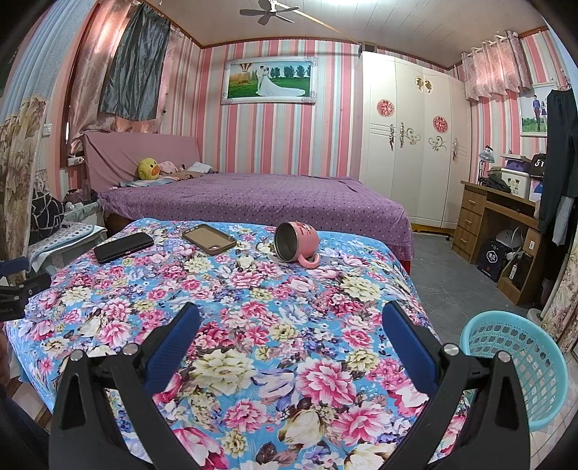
Prompt: Report x, y, z in cm for the pink mug, relative to the camera, with axes x right, y down, z forward.
Response: 1.2, 0.6, 42.2

